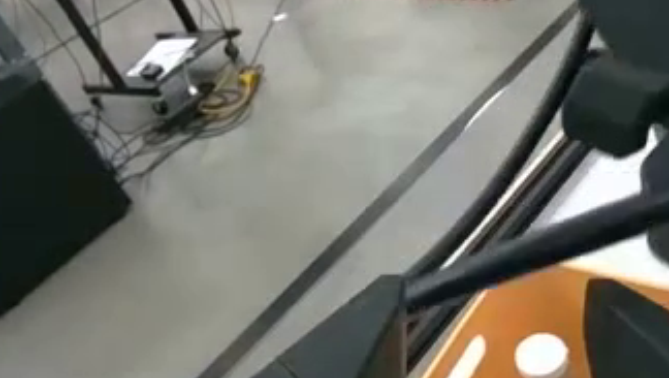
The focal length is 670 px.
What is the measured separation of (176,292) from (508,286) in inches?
77.49

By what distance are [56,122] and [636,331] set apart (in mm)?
2658

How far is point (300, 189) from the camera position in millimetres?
2412

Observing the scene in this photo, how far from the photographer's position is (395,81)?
108.66 inches

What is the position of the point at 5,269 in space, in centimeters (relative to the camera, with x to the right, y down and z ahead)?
(-111.5, 27.7, 249.1)

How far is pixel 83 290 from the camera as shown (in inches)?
96.37

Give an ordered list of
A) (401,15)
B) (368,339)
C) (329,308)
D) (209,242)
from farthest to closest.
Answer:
(401,15) → (209,242) → (329,308) → (368,339)

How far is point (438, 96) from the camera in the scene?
8.317 ft

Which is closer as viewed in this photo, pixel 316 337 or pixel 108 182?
pixel 316 337

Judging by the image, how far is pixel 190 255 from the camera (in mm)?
2364

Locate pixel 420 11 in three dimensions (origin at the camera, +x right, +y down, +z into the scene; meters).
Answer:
(0.422, -0.858, 3.205)

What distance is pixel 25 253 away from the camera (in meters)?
2.53

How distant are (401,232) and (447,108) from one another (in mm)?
655

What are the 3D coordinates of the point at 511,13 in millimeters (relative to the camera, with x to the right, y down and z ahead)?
(771, -765, 2827)

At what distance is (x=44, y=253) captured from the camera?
2.57 metres

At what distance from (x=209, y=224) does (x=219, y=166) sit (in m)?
0.38

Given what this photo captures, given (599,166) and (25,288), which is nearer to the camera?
(599,166)

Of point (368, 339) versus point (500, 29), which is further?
point (500, 29)

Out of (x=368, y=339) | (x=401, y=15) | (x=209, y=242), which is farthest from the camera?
(x=401, y=15)

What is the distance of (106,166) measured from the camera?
268.6cm

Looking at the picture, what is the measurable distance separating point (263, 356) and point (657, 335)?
1.82 metres

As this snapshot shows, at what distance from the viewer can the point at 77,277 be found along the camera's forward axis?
2527 mm

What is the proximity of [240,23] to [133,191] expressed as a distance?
1.49 m
